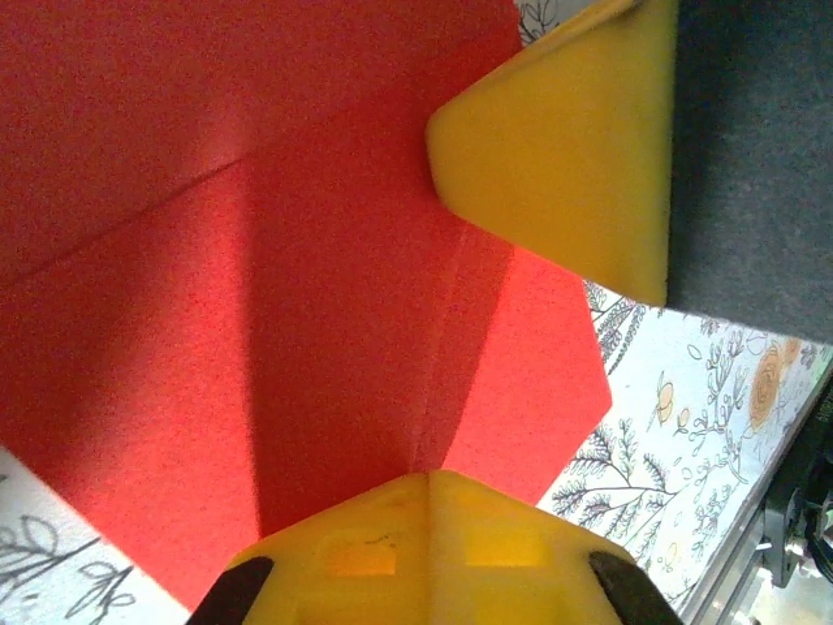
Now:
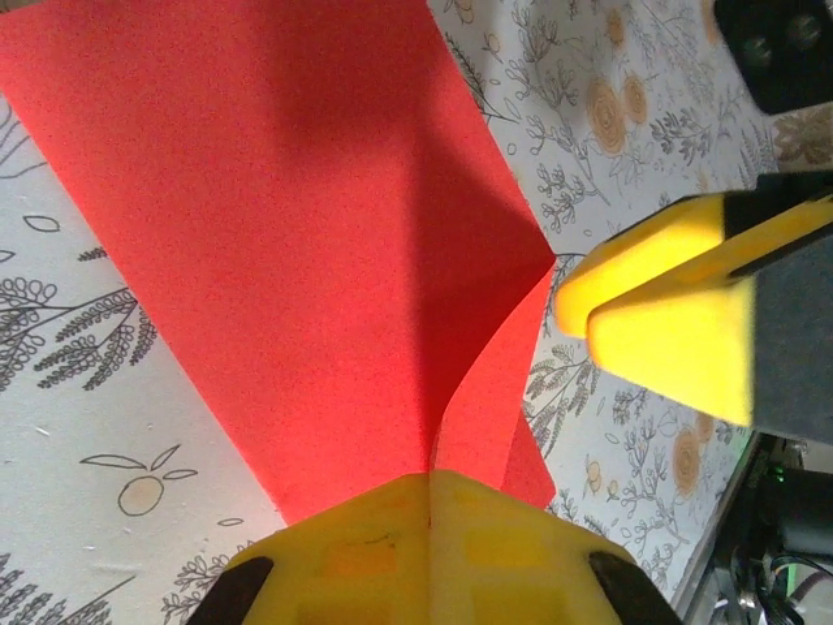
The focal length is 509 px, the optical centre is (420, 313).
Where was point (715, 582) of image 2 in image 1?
[761, 524]
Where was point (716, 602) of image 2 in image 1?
[757, 545]
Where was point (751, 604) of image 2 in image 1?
[798, 551]
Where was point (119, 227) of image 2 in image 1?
out of view
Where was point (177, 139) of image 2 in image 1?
out of view
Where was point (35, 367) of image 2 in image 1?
out of view
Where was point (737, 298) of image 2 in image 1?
moved
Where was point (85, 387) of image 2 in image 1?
out of view
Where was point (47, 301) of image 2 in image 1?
out of view
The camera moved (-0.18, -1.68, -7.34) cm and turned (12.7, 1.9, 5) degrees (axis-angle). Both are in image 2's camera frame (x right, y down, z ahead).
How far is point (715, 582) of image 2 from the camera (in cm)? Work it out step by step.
Match in image 1: (761, 524)
Lens distortion: small
Corrected for the turn = (761, 524) rotated by (-12.7, -1.9, -5) degrees = (800, 630)
Parallax in x = 800 − 715 = 85 px
Pixels from centre = 800 − 420 = 380 px
Depth = (focal length × move right − pixels from centre × move ahead) / parallax = (509 × (-0.18) − 380 × (-7.34)) / 85 = (-91.62 − (-2789.2)) / 85 = 2697.58 / 85 = 31.7 cm
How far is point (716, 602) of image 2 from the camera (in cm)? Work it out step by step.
Match in image 1: (757, 545)
Lens distortion: small
Corrected for the turn = (757, 545) rotated by (-12.7, -1.9, -5) degrees = (801, 656)
Parallax in x = 801 − 716 = 85 px
Pixels from centre = 801 − 420 = 381 px
Depth = (focal length × move right − pixels from centre × move ahead) / parallax = (509 × (-0.18) − 381 × (-7.34)) / 85 = (-91.62 − (-2796.54)) / 85 = 2704.92 / 85 = 31.8 cm
